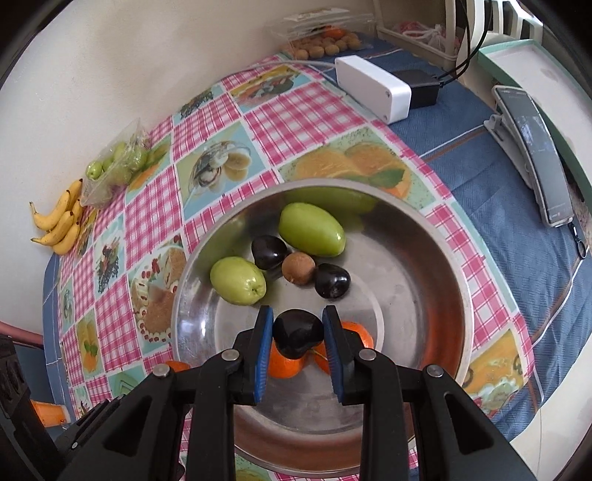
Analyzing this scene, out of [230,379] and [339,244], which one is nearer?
[230,379]

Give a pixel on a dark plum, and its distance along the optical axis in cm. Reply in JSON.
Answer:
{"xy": [298, 333], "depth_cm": 10.7}

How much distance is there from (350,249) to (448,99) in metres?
0.257

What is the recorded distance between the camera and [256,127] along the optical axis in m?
0.254

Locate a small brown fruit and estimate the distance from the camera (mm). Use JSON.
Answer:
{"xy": [298, 267], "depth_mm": 164}

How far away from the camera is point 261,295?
169mm

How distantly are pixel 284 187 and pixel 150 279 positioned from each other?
19.6cm

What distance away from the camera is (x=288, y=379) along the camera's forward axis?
162 millimetres

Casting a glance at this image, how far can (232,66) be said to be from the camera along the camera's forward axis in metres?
0.327

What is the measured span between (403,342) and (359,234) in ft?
0.303

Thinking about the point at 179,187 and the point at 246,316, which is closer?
the point at 246,316

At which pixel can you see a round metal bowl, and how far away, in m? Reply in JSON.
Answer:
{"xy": [426, 281], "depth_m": 0.146}

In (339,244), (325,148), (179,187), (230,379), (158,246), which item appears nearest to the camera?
(230,379)

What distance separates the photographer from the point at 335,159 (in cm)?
20.8

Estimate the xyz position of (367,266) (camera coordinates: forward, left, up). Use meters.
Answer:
(0.170, -0.057, -0.010)

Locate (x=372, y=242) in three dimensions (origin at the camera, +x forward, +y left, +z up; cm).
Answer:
(17.2, -6.2, 0.9)

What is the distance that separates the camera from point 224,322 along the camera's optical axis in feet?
0.623

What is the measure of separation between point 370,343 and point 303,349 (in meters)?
0.050

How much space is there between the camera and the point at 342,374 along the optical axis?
0.233 feet

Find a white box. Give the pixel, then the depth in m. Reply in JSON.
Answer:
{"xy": [374, 87], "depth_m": 0.182}

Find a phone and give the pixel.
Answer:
(537, 155)

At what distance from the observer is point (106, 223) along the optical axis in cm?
30.8
